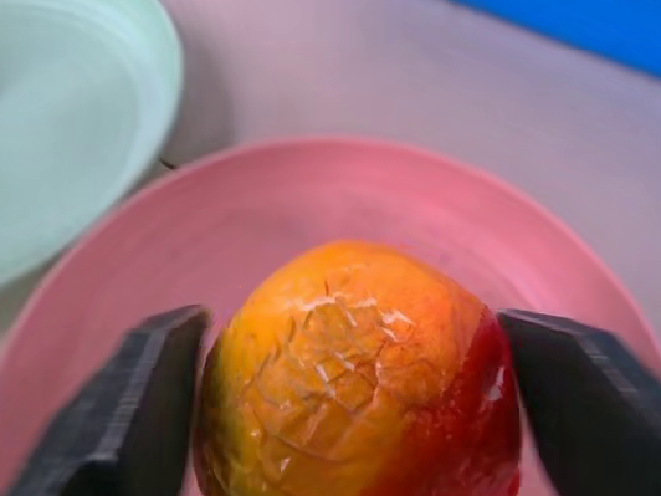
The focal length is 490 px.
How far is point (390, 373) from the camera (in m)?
0.077
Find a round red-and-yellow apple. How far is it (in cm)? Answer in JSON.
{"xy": [358, 393], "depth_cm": 7.6}
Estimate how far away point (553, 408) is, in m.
0.082
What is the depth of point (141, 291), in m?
0.161
